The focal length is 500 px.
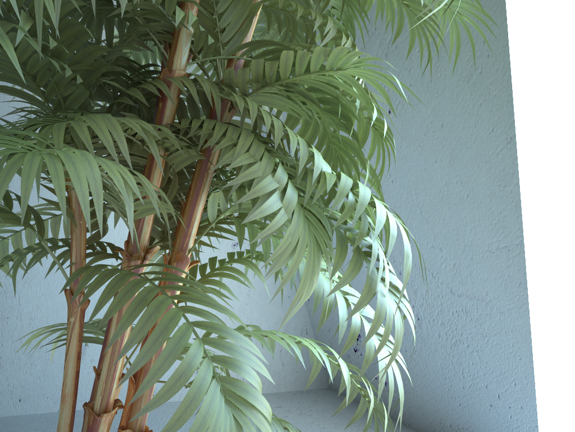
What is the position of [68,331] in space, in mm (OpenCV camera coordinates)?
(-305, 160, 692)

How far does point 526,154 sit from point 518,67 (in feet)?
0.84

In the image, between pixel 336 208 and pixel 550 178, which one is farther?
pixel 336 208

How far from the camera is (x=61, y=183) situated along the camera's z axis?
38cm

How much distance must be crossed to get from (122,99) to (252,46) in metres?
0.19

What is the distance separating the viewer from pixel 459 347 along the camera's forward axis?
1.91 m

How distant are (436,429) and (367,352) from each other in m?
1.90

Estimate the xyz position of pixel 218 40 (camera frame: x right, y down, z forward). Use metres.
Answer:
(-0.10, -0.25, 0.71)

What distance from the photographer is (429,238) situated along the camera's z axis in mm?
1770

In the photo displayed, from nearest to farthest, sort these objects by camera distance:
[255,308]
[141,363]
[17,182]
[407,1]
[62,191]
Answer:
[62,191] < [141,363] < [407,1] < [17,182] < [255,308]

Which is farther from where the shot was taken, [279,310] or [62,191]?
[279,310]

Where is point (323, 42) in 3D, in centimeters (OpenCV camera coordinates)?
(6, -27, 79)

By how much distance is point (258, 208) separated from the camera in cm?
53

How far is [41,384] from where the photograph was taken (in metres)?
1.67

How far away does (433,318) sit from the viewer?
76.0 inches

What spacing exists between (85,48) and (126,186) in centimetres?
23

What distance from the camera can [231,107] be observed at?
0.74 m

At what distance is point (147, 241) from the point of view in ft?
2.20

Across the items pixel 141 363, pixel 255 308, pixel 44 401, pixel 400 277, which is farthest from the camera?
pixel 255 308

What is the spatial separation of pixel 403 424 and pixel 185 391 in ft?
3.48

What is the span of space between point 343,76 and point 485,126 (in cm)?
91

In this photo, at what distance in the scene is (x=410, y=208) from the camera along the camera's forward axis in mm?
1770

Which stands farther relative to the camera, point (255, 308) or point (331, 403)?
point (331, 403)
